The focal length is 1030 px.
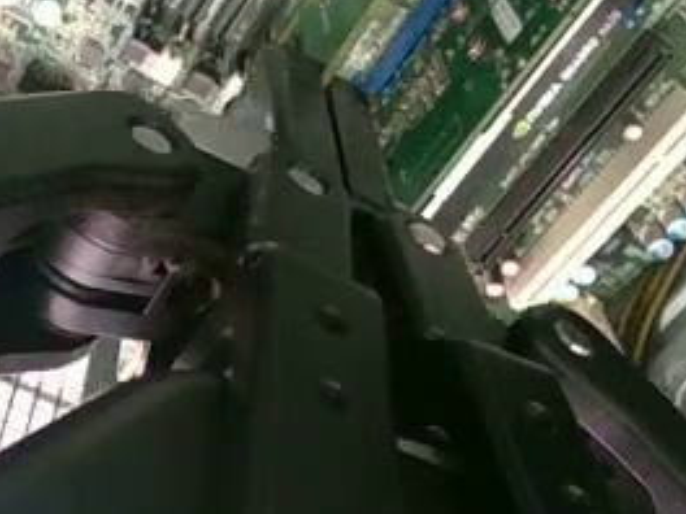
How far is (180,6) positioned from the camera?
28.8 cm

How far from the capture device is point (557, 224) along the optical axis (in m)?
0.339

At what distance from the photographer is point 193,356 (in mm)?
103

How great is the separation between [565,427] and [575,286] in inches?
9.96

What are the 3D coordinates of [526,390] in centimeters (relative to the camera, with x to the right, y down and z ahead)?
(1.7, 1.3, 10.3)

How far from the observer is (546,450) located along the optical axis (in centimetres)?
9.5

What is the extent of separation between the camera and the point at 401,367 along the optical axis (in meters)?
0.115

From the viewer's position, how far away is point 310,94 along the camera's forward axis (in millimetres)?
156

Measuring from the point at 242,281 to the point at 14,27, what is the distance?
0.719ft

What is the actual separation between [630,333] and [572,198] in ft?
0.167

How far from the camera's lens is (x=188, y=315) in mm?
118

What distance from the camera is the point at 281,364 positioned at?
0.087m

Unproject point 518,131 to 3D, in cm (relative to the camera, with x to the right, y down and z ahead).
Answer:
(4.0, -2.9, 24.2)

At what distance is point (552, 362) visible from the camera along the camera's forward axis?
0.124 meters

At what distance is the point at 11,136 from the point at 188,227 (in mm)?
24

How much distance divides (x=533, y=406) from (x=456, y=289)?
0.091 feet

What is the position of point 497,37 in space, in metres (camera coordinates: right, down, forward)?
(0.037, -0.053, 0.249)
